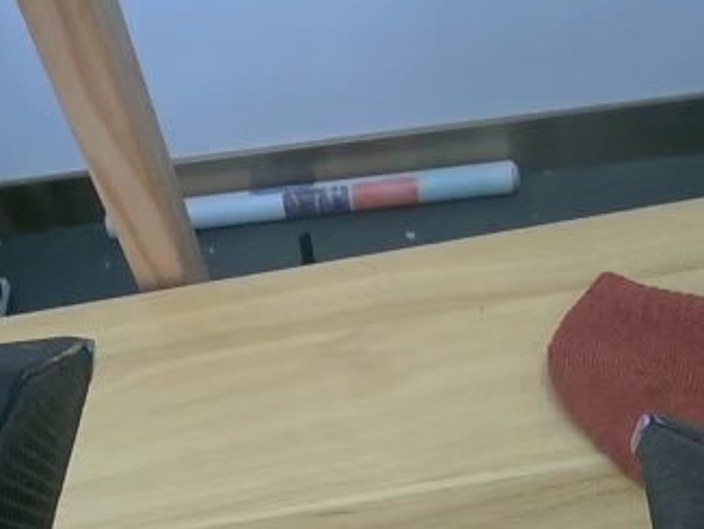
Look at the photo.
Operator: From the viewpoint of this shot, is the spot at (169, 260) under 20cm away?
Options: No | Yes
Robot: No
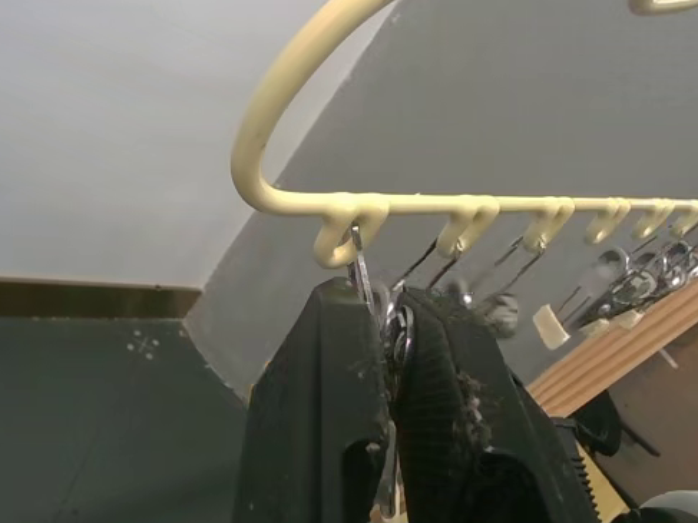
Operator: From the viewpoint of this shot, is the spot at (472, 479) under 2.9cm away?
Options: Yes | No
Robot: No
